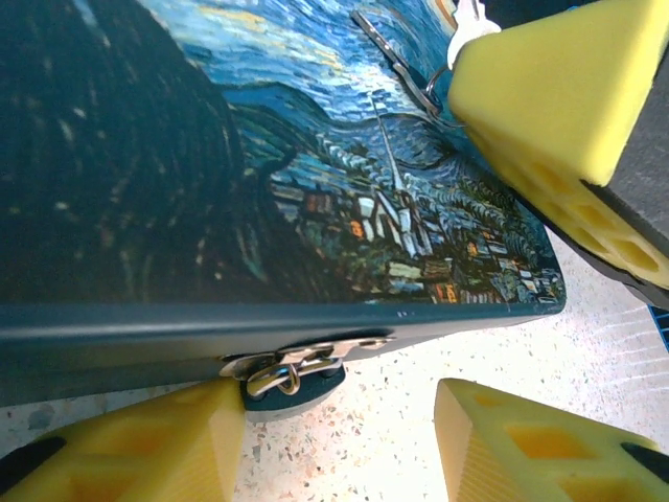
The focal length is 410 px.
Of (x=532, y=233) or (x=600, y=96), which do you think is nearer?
(x=600, y=96)

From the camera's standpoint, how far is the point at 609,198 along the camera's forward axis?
0.070 metres

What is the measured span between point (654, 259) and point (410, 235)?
1.84 inches

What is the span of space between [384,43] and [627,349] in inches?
17.03

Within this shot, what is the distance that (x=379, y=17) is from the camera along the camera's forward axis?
0.101m

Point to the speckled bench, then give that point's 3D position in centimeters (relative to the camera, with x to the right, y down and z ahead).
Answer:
(366, 450), at (1.1, 6.9, 14.1)

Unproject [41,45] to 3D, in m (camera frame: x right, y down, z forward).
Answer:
(-0.032, -0.022, 0.044)

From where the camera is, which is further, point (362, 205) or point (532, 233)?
point (532, 233)

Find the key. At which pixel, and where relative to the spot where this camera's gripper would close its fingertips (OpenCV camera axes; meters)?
[389,50], offset (0.012, -0.082, 0.004)

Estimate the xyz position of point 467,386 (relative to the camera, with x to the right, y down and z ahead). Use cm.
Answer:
(2.8, 2.8, 8.4)

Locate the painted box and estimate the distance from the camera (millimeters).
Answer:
[314, 209], 61 millimeters

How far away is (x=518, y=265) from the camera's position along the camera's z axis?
3.87 inches

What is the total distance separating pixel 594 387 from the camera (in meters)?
0.301

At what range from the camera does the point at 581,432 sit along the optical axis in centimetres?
6.6

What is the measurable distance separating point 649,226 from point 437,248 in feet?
0.117

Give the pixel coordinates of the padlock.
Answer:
[293, 377]

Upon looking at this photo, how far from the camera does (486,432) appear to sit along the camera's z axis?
6.6 cm

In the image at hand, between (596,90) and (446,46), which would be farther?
(446,46)

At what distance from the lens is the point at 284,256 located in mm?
56

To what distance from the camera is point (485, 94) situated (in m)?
0.085

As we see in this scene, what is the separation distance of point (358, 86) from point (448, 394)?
6.6cm
